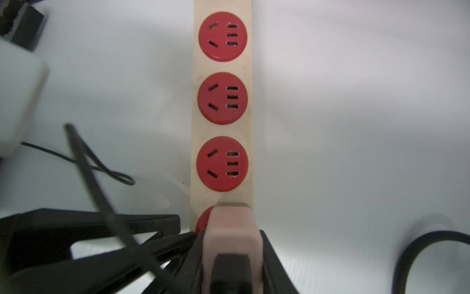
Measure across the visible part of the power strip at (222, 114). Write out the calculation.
Actual size ≈ 4.5 cm
Edges: (192, 114), (253, 115)
Size in the image = √((253 − 192)² + (115 − 114)²) = 61 px
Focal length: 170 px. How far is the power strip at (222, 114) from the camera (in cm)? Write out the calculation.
Distance from the camera = focal length × actual size ÷ size in the image = 170 × 4.5 ÷ 61 = 12.5 cm
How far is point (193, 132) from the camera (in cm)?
12.0
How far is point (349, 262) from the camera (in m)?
0.144
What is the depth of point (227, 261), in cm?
6.7
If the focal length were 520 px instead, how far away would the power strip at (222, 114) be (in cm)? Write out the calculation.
Distance from the camera = focal length × actual size ÷ size in the image = 520 × 4.5 ÷ 61 = 38.4 cm
